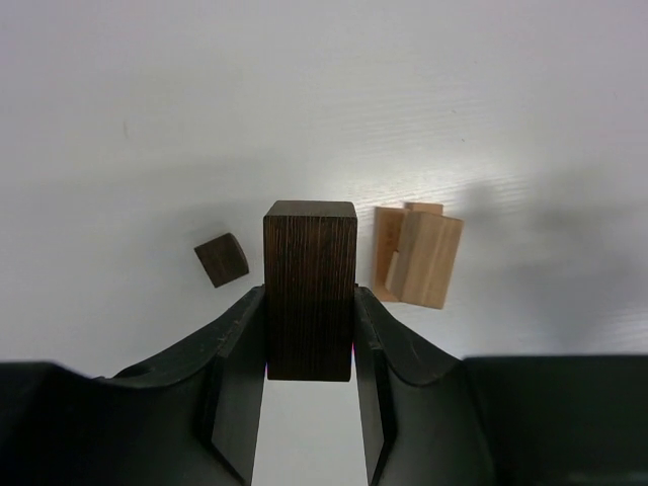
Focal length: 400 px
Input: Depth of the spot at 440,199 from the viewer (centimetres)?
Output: About 32.3 centimetres
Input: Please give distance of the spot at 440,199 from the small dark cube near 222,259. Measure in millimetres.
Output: About 180 millimetres
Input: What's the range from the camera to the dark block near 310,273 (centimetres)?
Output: About 13.1 centimetres
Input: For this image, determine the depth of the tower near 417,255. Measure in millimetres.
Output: About 255 millimetres
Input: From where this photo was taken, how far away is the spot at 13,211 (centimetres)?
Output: About 30.4 centimetres
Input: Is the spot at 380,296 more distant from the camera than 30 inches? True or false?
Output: False
